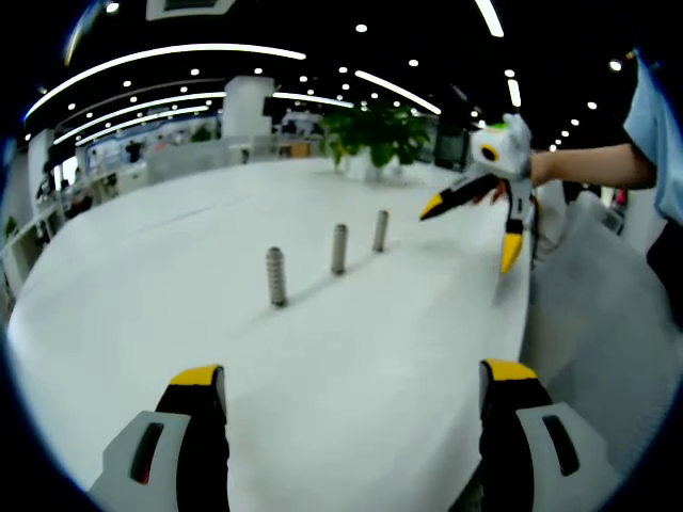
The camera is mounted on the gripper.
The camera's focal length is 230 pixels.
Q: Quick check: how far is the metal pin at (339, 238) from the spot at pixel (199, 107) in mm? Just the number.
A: 6212
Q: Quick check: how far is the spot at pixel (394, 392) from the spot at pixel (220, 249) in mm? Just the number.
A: 278
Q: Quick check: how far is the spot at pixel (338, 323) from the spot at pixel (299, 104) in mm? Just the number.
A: 6175
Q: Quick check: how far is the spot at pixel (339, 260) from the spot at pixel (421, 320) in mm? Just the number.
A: 107
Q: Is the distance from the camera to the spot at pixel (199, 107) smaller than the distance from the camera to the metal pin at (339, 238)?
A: no
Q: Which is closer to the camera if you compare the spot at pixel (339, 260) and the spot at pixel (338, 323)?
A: spot at pixel (338, 323)
